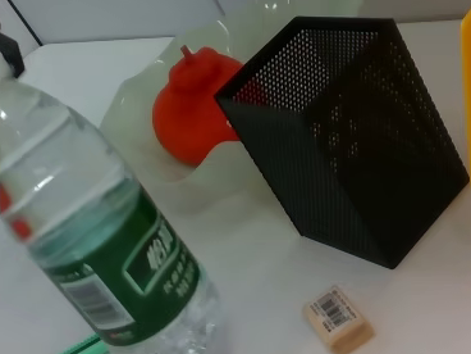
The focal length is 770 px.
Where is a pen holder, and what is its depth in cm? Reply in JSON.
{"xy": [348, 136], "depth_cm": 37.7}
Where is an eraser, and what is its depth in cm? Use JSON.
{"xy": [338, 320], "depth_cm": 38.3}
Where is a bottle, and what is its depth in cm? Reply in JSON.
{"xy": [99, 252], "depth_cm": 34.9}
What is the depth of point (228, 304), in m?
0.451
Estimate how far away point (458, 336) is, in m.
0.353
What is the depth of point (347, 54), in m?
0.421
